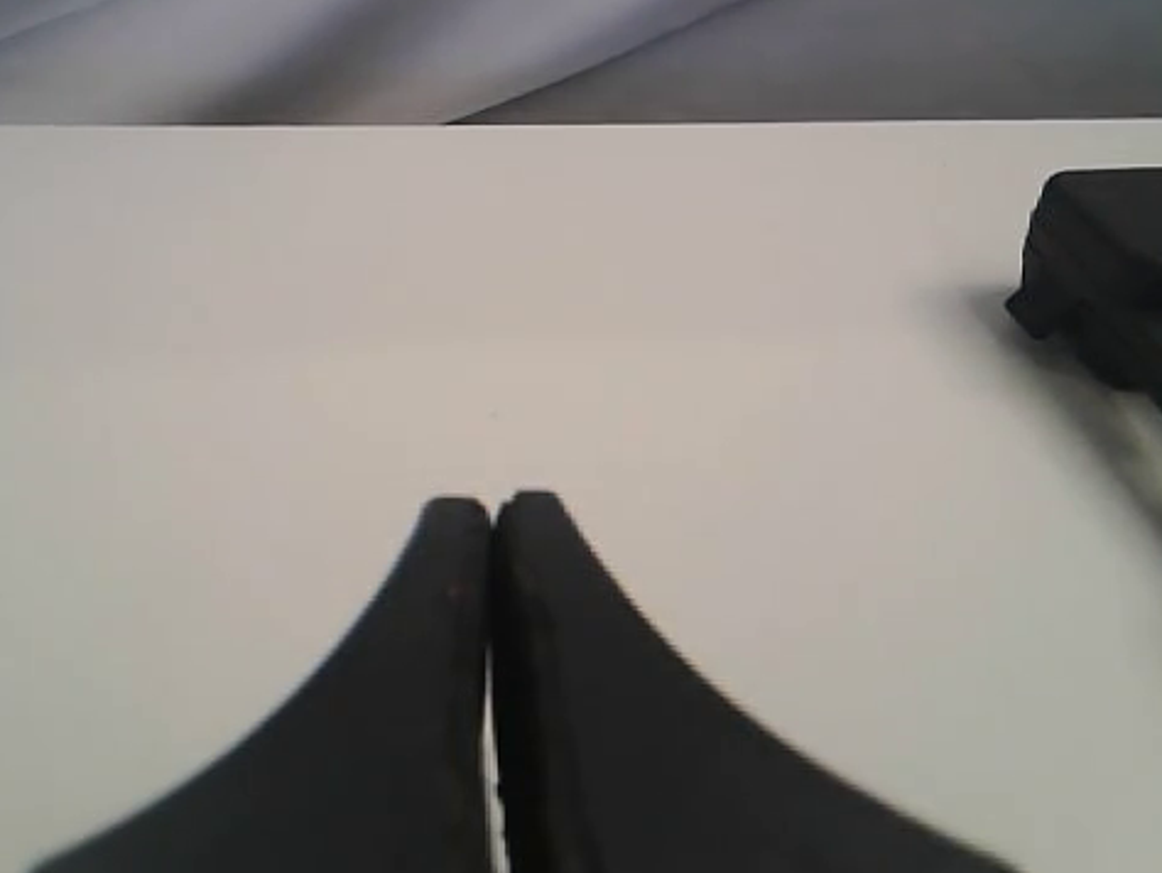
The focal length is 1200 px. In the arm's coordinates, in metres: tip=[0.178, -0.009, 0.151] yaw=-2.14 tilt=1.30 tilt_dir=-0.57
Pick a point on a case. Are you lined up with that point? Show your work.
Case: pixel (1158, 300)
Spot straight below the gripper: below the image
Gap right in the image ≈ 0.238 m
Gap up in the image ≈ 0.273 m
Image right, in the arm's axes = (cos(yaw), sin(yaw)) = (cos(-2.14), sin(-2.14)) = (-0.539, -0.842)
Image up, in the arm's axes = (-sin(yaw), cos(yaw)) = (0.842, -0.539)
Move = gap right × image right + gap up × image up = 0.238 × (-0.539, -0.842) + 0.273 × (0.842, -0.539) = (0.102, -0.348) m
New position = tip + move = (0.178, -0.009) + (0.102, -0.348) = (0.280, -0.357) m
Distance to move = √(0.102² + (-0.348)²) = 0.363 m
Lined up (within 0.02 m)? 0.363 ≥ 0.02, so no
